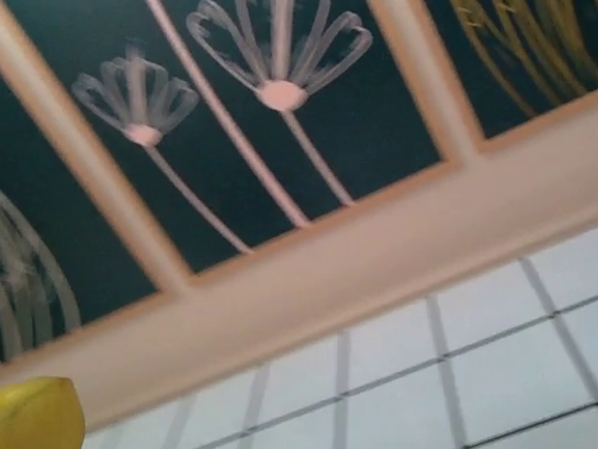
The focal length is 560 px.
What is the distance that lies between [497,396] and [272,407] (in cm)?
22.6

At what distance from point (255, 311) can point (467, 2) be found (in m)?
0.396

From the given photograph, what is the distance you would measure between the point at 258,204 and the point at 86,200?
19.0 cm

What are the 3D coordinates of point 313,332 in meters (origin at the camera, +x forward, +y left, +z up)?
(0.618, -0.016, -0.119)

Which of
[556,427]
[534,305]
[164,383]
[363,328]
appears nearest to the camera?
[556,427]

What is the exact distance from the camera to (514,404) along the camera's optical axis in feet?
1.300

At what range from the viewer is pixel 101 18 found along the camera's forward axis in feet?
1.751

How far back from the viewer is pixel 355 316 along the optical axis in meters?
0.603

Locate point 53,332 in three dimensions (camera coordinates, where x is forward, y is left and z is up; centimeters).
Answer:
(69.6, 29.6, -13.0)

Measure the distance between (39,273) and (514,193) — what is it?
0.539 metres

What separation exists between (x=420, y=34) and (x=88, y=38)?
1.053ft

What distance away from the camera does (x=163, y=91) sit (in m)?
0.557

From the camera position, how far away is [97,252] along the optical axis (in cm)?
64.2

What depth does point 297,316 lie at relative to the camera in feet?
2.085

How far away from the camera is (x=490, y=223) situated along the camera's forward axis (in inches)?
22.19

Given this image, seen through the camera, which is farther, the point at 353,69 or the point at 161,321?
the point at 161,321

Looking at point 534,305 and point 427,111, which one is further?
point 427,111

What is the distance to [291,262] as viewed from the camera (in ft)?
2.018

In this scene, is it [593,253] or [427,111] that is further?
[427,111]

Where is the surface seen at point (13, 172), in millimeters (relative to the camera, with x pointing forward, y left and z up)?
(614, 307, 56)

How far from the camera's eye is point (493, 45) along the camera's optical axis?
501 millimetres

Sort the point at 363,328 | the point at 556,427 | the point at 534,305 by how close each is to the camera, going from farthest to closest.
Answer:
the point at 363,328
the point at 534,305
the point at 556,427

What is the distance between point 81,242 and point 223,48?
0.909ft
